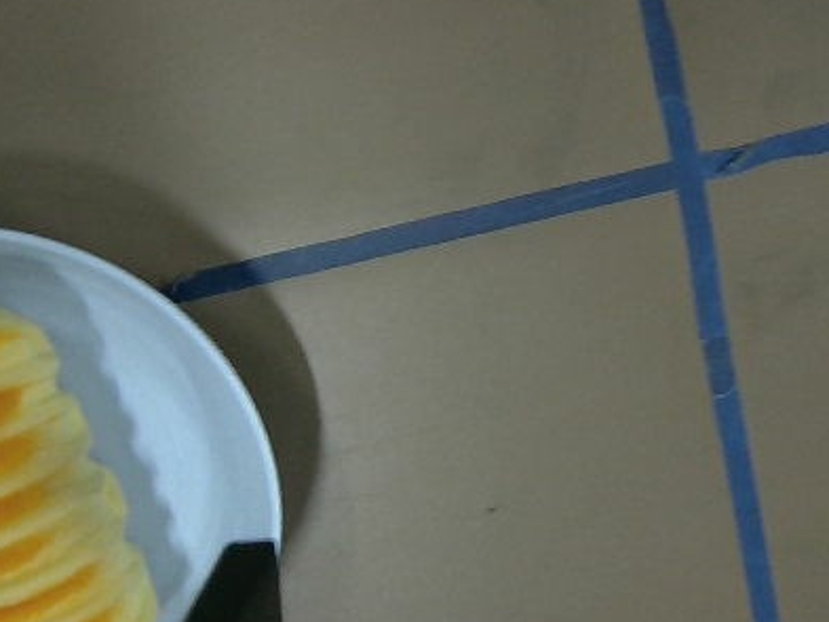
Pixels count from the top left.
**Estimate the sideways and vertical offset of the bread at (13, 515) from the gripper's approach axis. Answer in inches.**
Move the gripper 6.6 inches to the left and 2.3 inches down.

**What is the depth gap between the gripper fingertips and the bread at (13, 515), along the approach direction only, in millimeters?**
149 millimeters from the fingertips.

